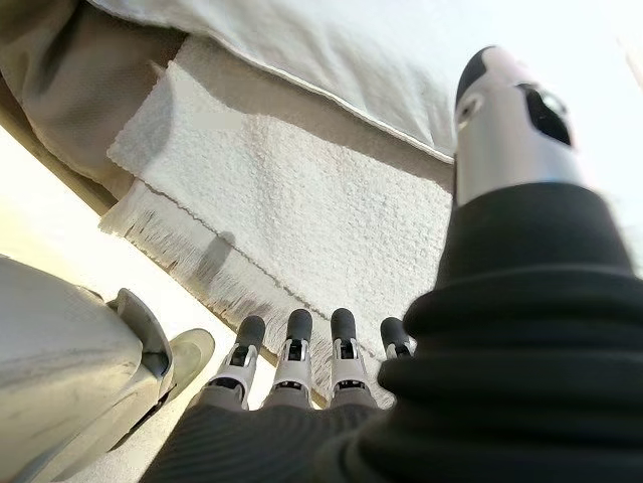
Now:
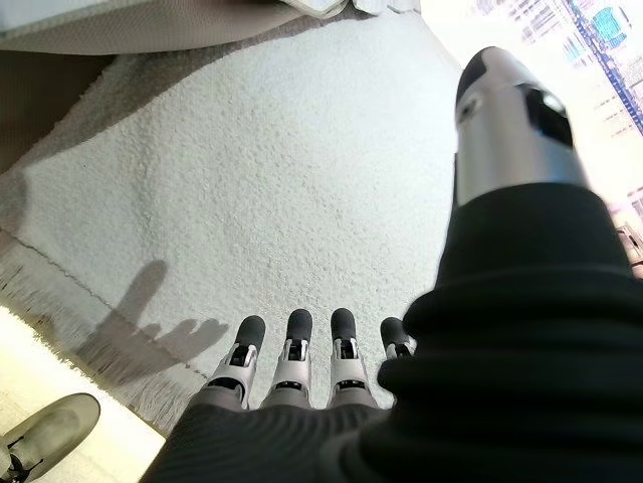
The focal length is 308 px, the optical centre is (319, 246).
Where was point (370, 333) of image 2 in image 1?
hidden
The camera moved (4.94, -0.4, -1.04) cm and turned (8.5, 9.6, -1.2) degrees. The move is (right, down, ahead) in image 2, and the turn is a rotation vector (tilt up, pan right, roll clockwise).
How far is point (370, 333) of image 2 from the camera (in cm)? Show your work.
Same point in image 1: hidden, so can't triangulate
Estimated depth ≈ 35.5 cm
